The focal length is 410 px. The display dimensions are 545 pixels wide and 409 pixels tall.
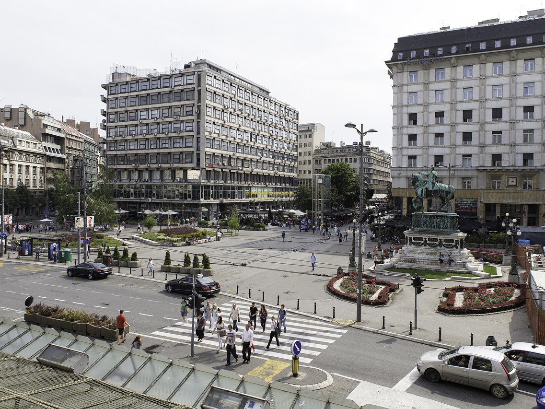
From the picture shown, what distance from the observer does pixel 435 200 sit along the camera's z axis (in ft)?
194

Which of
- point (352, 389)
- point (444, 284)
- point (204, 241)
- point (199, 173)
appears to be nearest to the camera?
point (352, 389)

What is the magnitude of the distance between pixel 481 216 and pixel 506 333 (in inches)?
1711

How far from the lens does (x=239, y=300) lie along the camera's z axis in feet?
83.8

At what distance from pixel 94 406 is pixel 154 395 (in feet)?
3.60

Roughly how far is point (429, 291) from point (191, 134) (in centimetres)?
6103

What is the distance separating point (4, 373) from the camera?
7.82m

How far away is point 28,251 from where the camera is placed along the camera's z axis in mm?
40891

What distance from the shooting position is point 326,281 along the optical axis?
31.0 meters

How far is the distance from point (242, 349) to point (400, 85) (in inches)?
2259

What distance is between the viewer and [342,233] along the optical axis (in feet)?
210

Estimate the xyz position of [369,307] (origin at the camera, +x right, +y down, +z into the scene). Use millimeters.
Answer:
(5756, 6100, 24446)

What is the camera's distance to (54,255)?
38.5 m

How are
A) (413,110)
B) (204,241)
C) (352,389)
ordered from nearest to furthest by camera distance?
(352,389) → (204,241) → (413,110)

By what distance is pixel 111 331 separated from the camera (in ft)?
57.6

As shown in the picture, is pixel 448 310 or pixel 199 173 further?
pixel 199 173

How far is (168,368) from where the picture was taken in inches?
314

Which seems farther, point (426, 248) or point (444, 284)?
point (426, 248)

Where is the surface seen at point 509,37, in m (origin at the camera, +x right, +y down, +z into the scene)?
(33.21, -23.45, 57.44)

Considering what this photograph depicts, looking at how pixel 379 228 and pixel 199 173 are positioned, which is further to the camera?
pixel 199 173

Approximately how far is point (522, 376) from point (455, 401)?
3.24 m

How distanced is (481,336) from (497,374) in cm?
654

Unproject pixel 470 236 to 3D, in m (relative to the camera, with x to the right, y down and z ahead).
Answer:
(23.50, 3.75, 48.56)
